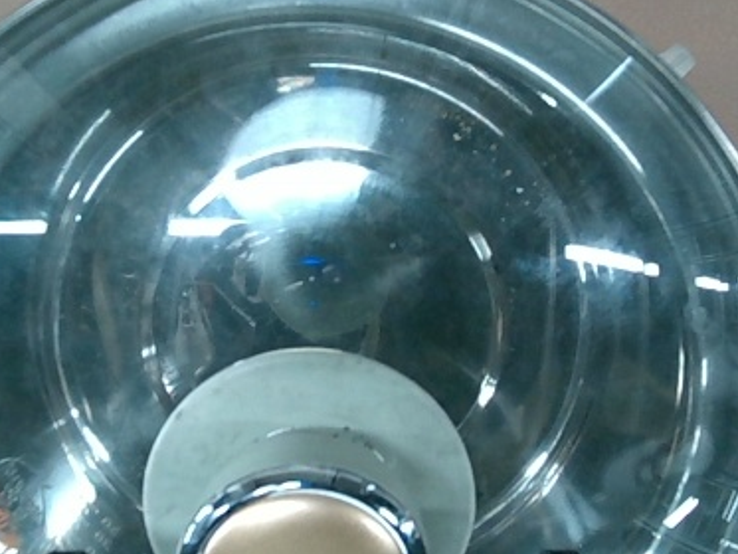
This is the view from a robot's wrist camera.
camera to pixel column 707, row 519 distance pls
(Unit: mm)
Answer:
202
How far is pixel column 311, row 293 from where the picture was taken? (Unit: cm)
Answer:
20.4
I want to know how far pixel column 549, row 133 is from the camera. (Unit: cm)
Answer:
19.1
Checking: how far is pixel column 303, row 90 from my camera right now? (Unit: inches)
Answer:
8.3
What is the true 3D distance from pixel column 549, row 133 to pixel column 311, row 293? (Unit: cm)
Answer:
7.3
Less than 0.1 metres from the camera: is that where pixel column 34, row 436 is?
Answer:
No.
